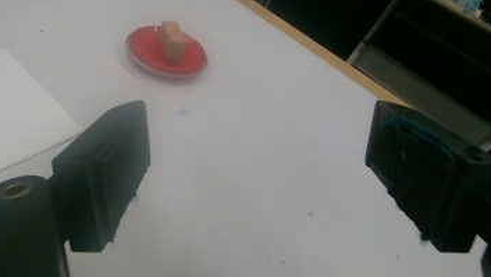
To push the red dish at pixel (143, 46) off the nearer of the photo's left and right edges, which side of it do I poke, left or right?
right
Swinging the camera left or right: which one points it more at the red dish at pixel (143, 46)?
left
